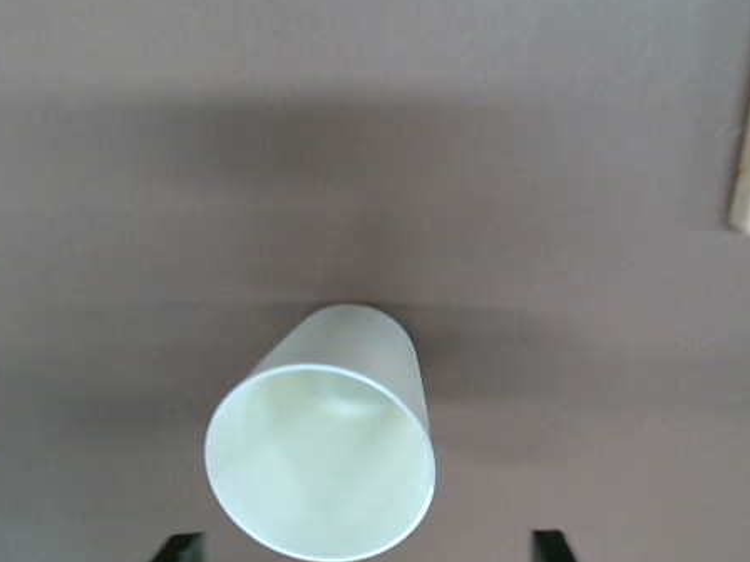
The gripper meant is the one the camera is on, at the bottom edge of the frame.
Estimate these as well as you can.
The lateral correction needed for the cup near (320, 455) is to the left.
